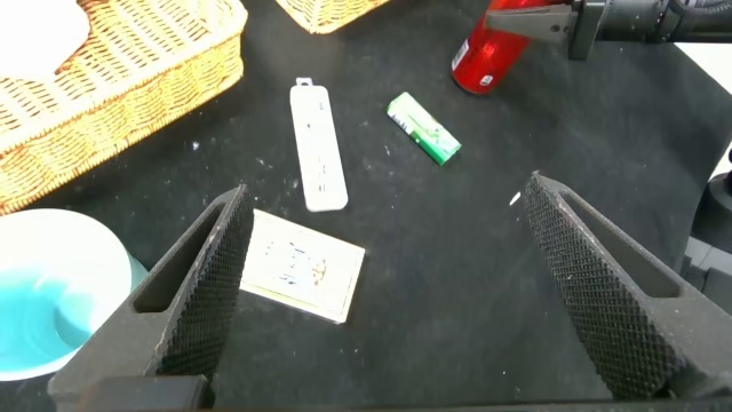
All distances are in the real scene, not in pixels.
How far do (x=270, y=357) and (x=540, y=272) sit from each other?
269 mm

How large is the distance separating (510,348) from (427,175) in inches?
6.98

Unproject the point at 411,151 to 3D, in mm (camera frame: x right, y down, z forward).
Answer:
(54, -54, 379)

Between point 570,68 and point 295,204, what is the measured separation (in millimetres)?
433

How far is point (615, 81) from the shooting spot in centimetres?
52.2

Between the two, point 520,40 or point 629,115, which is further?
point 629,115

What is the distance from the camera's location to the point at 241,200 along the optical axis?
10.9 centimetres

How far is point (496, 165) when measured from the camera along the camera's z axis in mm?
406

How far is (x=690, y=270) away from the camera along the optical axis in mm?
467

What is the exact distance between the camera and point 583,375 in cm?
34.1

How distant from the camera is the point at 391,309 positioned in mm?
311

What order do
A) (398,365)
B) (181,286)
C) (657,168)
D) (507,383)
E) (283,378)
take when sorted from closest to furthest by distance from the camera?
(181,286) → (283,378) → (398,365) → (507,383) → (657,168)

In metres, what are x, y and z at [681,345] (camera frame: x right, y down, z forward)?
(0.059, 0.026, 0.067)

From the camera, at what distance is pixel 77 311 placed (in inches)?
9.77

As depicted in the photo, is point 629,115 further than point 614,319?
Yes

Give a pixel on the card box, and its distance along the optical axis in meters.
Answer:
(300, 266), 0.287 meters

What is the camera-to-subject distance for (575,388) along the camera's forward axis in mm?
334

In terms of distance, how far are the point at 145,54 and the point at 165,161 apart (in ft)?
0.34
